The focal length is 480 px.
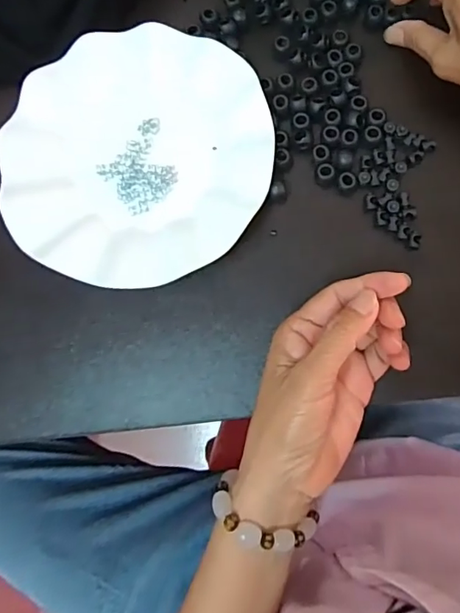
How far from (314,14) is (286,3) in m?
0.024

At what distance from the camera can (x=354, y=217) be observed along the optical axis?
33.5 centimetres

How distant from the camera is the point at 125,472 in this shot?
578mm

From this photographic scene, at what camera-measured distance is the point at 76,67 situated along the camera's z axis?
34.4cm

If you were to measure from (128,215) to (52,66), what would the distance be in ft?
0.400

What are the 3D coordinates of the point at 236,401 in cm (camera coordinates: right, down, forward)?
(1.0, 5.7, 34.6)

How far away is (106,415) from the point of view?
0.356 metres

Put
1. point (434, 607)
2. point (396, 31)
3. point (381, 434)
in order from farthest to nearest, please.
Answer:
point (381, 434)
point (396, 31)
point (434, 607)

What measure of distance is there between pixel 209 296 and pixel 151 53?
0.181m

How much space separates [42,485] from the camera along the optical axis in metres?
0.560

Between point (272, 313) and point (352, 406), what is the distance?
0.270ft

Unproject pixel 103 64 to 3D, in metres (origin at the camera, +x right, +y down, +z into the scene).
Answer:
(-0.090, -0.179, 0.341)

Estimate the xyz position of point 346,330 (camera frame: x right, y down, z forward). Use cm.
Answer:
(6.7, 1.0, 26.9)

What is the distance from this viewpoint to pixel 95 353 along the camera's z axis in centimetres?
35.9

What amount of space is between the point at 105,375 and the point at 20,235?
0.358 ft

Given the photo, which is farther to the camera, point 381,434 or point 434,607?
point 381,434

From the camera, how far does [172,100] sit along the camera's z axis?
34.4 cm

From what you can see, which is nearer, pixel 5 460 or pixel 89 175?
pixel 89 175

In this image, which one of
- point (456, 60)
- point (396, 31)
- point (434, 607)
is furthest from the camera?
point (396, 31)

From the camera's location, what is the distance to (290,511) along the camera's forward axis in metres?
0.299

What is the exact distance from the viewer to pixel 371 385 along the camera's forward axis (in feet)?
1.034

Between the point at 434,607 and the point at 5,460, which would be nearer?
the point at 434,607

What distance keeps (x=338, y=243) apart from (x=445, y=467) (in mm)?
205
